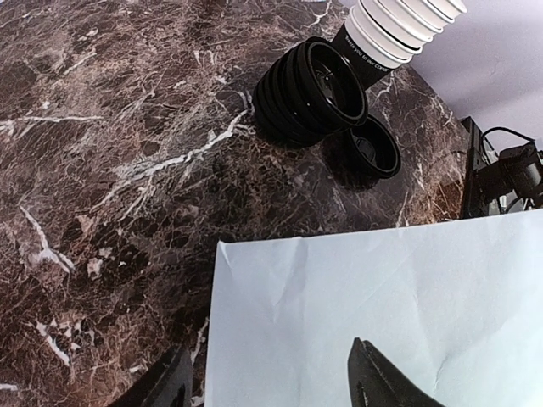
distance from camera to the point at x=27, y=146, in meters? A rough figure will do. approx. 0.19 m
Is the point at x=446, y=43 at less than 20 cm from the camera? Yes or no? no
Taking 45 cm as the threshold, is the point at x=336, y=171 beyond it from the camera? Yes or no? no
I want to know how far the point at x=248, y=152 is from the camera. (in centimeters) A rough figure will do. approx. 28 cm
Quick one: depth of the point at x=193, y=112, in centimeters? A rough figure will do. approx. 27 cm
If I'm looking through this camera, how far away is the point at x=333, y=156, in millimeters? approx. 318 mm
